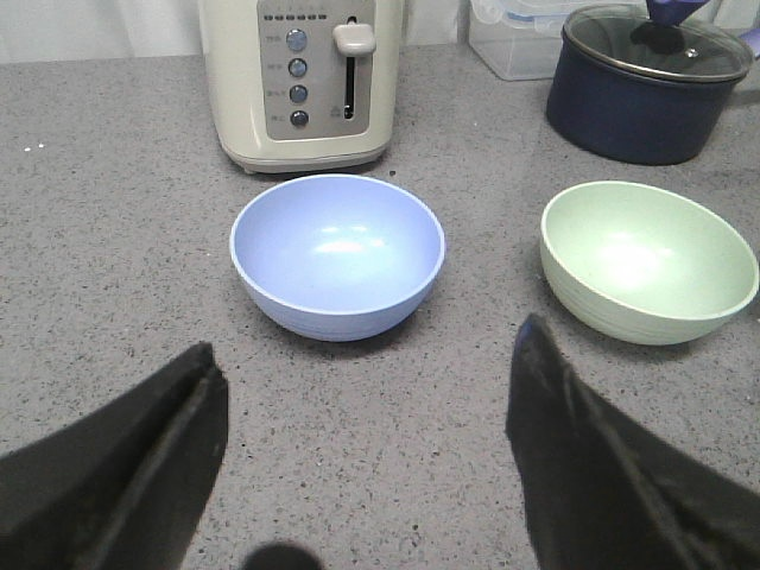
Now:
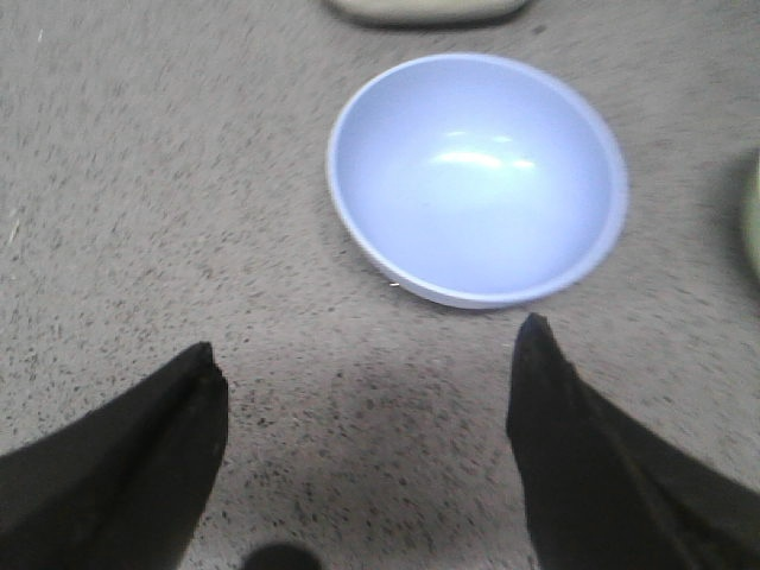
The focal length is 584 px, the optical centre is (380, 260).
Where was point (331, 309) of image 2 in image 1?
[238, 367]
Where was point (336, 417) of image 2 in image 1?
[244, 444]
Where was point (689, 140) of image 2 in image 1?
[505, 230]
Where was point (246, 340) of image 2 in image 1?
hidden
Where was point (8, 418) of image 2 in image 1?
out of view
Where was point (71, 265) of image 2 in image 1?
[12, 359]
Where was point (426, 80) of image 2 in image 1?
[301, 194]
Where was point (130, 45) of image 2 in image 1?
[70, 205]
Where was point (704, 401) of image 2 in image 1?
hidden
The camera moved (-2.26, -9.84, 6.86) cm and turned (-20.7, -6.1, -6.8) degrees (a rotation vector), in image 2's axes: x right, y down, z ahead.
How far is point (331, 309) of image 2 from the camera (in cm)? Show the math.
Match in image 1: (238, 367)
Lens distortion: small
Without the rotation = (238, 367) rotated by (20.7, 6.1, 6.8) degrees = (304, 140)
Disparity in y = 140 - 309 = -169 px
Pixels from centre = 140 - 260 = -120 px
Depth = (focal length × move down - pixels from centre × move ahead) / disparity = (584 × (-9.84) - (-120) × 6.86) / (-169) = (-5746.56 - (-823.2)) / (-169) = -4923.36 / (-169) = 29.1 cm
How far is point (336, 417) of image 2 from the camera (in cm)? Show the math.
Match in image 1: (244, 444)
Lens distortion: small
Without the rotation = (244, 444) rotated by (20.7, 6.1, 6.8) degrees = (305, 214)
Disparity in y = 214 - 417 = -203 px
Pixels from centre = 214 - 260 = -46 px
Depth = (focal length × move down - pixels from centre × move ahead) / disparity = (584 × (-9.84) - (-46) × 6.86) / (-203) = (-5746.56 - (-315.56)) / (-203) = -5431 / (-203) = 26.8 cm
